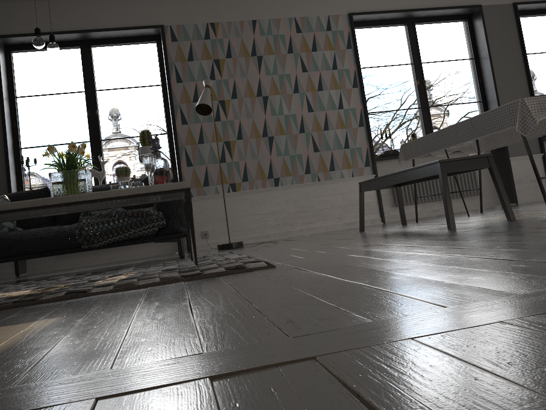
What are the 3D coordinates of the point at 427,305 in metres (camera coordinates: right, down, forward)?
(0.31, 0.20, 1.10)

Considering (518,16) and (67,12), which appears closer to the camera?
(67,12)

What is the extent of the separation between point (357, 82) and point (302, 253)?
3.87m

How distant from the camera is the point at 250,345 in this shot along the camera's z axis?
0.95 m

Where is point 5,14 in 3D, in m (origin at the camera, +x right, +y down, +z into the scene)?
(-2.96, -2.11, 5.73)

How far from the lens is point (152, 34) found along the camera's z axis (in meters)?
6.17

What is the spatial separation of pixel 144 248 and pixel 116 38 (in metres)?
2.49

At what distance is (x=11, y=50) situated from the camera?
5904 millimetres

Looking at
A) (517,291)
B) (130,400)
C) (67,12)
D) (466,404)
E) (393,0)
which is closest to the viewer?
(466,404)

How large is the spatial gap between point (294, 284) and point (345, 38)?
532 centimetres

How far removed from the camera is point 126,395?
0.76 metres

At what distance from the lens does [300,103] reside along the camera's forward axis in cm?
631

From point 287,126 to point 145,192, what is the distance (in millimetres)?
3467

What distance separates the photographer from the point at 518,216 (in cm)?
395

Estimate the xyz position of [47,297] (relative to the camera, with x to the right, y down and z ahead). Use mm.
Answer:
(-967, 396, 2303)

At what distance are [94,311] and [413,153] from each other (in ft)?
12.8

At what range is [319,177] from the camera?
20.7 feet

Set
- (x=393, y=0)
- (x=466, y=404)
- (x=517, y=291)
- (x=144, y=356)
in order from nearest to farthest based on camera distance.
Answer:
(x=466, y=404) → (x=144, y=356) → (x=517, y=291) → (x=393, y=0)

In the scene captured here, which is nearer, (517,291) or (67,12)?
(517,291)

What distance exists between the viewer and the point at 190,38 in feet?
20.0

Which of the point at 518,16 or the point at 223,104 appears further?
the point at 518,16

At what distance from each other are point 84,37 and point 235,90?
1826 mm

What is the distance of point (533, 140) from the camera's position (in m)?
6.86
